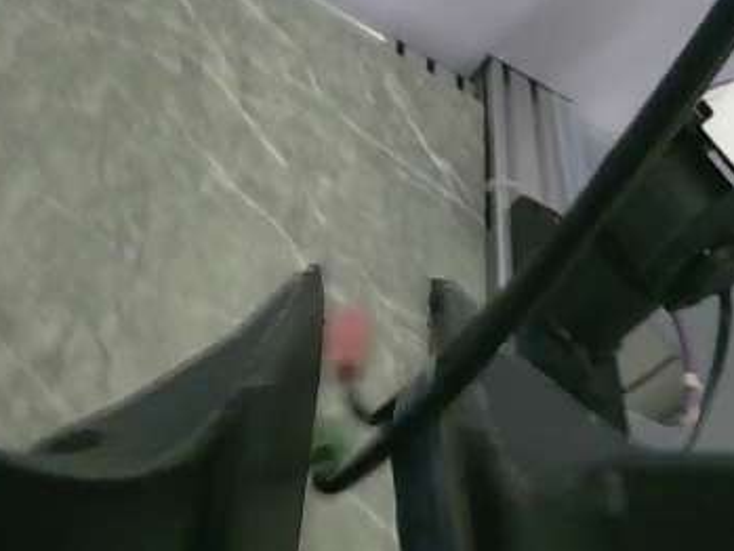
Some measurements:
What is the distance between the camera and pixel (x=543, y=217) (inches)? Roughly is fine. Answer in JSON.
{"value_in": 22}
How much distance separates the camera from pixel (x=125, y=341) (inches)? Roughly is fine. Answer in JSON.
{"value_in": 14}
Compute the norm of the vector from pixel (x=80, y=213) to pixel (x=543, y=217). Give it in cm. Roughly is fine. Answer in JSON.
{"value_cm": 31}
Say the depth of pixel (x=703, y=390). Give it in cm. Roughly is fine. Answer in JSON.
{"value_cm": 55}
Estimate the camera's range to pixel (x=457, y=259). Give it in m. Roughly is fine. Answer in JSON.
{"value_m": 0.50}
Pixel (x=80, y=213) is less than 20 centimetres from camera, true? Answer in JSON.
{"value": false}
